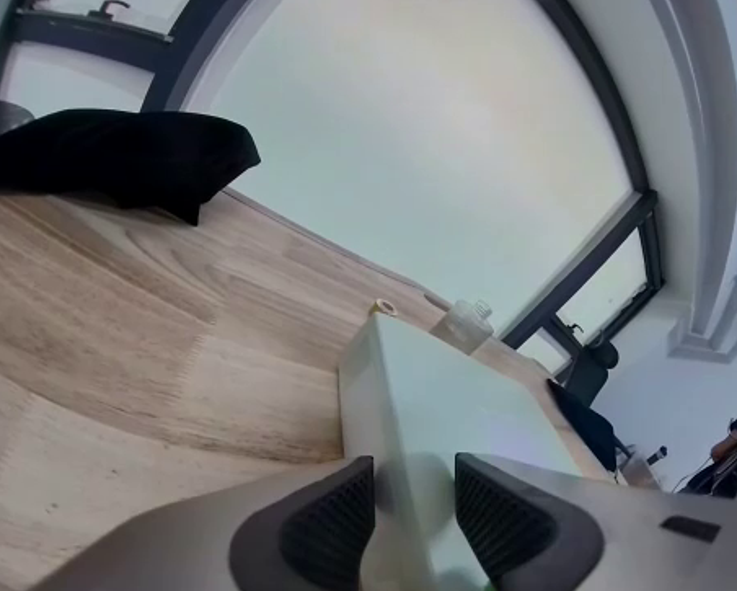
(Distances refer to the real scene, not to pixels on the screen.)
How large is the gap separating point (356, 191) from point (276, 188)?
0.242 m

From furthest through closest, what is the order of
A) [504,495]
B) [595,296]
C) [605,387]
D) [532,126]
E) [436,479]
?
[605,387]
[595,296]
[532,126]
[436,479]
[504,495]

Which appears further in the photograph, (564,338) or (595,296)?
(564,338)

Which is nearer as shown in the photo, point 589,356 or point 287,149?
point 287,149

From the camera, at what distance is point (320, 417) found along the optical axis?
149mm

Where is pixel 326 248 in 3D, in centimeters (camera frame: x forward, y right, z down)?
(39.5, -6.5, -7.3)

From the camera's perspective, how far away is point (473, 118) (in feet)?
2.174

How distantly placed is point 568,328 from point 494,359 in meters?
1.147

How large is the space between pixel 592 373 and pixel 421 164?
150.1 centimetres

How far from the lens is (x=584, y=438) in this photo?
1.384ft

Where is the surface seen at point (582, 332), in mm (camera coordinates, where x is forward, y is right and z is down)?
(1228, 1384, 191)

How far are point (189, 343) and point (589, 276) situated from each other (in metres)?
1.427

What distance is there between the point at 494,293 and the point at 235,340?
1089 millimetres

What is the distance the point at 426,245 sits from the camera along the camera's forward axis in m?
0.883

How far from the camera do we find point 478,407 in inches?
5.15

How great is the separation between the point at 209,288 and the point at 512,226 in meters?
0.995

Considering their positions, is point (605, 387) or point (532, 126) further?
point (605, 387)

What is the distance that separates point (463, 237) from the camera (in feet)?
2.874

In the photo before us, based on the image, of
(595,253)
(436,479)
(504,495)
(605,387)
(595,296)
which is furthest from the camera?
(605,387)

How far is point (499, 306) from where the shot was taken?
3.516 feet

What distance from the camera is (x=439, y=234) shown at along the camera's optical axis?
33.99 inches

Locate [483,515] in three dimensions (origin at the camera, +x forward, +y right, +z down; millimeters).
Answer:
(58, 38, 76)

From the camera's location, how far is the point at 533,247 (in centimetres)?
91.9
